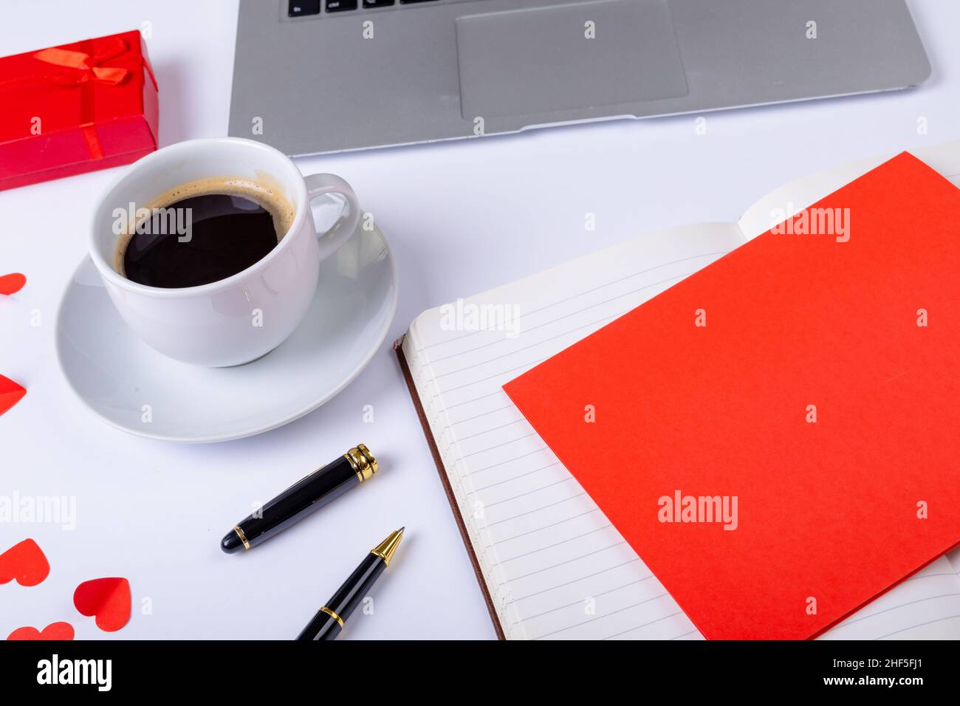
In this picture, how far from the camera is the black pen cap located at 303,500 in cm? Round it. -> 49 cm
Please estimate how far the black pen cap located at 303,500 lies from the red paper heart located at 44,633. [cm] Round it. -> 10 cm
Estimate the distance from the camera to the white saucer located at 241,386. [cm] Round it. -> 52 cm
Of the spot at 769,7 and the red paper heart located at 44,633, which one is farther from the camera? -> the spot at 769,7
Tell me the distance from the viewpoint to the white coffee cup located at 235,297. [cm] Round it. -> 47 cm
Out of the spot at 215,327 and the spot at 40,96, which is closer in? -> the spot at 215,327
